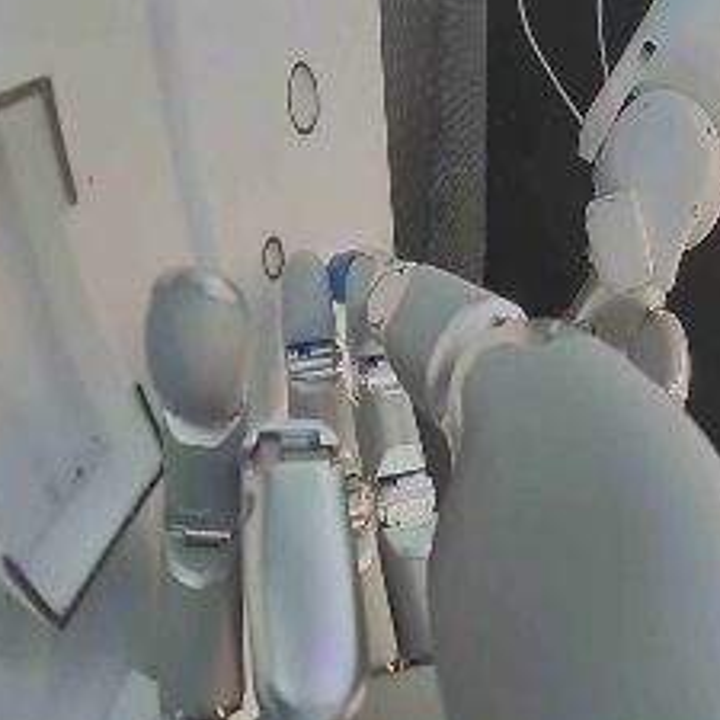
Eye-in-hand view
If I'm looking through this camera, how far away is the spot at x=270, y=110 in millimetres? Leave out the unit. 142
I'm trying to figure out if the spot at x=472, y=33 or the spot at x=164, y=184 is closer to the camera. Which? spot at x=164, y=184
Quick check: how far is the spot at x=123, y=529 from the spot at x=260, y=318 in millimetres? Leave out the unit. 77
In this picture, how far from the camera is the spot at x=657, y=97 in millimetres? Leave out the unit. 209
Tell me which of the spot at x=123, y=529 and the spot at x=260, y=318 is more distant from the lens. spot at x=260, y=318
How far is the spot at x=299, y=20 from where the picture was taken in millimetres? Leave out the unit. 150
Could you work out the distance between the spot at x=164, y=184 and the spot at x=299, y=20 in millimetres? Leave out the unit. 84
